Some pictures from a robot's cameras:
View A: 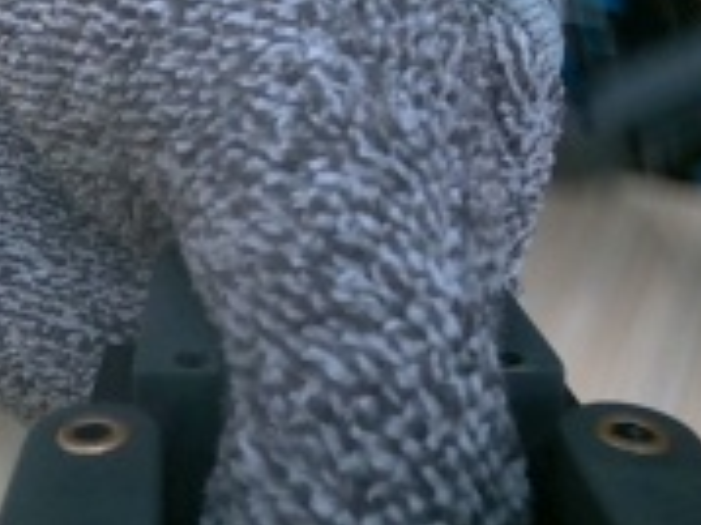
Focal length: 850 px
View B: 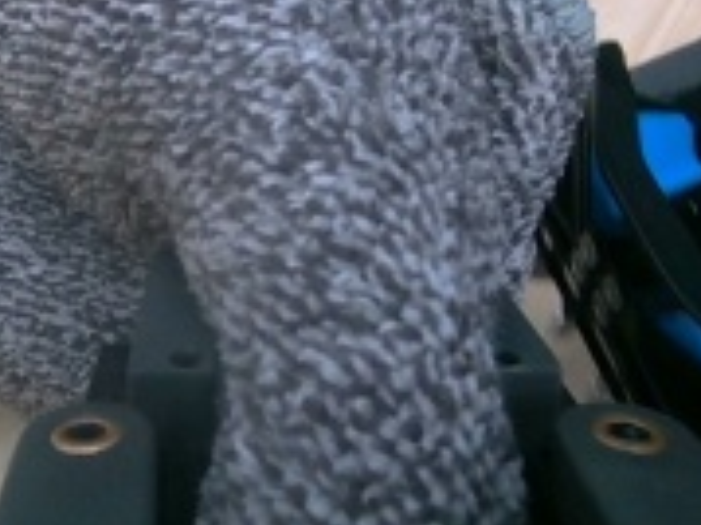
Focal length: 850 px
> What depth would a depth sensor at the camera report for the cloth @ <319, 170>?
About 0.080 m.
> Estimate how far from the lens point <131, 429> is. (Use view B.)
About 0.072 m.
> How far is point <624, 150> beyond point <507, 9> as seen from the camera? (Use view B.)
About 0.033 m.
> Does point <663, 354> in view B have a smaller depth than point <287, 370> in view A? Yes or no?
No.
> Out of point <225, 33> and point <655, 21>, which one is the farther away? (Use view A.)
Point <655, 21>.
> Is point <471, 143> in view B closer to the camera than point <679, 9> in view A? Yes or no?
Yes.
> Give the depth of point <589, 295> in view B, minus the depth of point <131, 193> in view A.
0.047 m.
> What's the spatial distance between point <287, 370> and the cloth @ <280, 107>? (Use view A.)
About 0.026 m.
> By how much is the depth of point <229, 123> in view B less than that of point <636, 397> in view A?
0.157 m.
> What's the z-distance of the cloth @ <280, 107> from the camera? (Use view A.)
About 0.082 m.
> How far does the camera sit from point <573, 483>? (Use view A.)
About 0.072 m.
